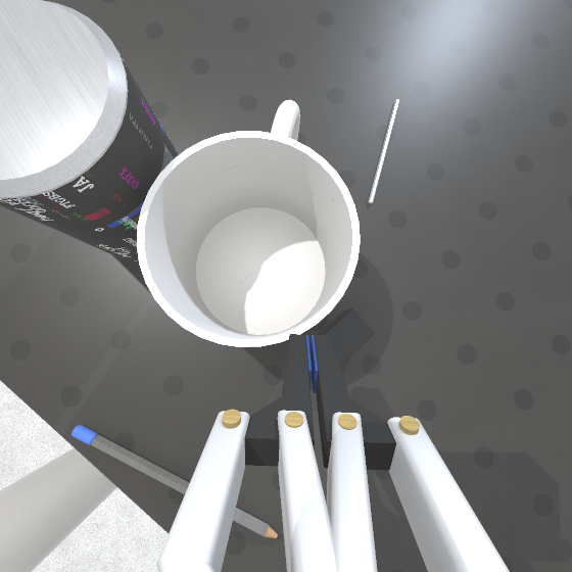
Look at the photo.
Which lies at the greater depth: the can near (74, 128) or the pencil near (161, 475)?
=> pencil
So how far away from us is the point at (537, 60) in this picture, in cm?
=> 23.5
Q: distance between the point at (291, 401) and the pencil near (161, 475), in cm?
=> 14.8
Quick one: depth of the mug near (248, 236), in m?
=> 0.209
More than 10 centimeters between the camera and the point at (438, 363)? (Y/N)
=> Y
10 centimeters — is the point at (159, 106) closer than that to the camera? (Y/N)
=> N
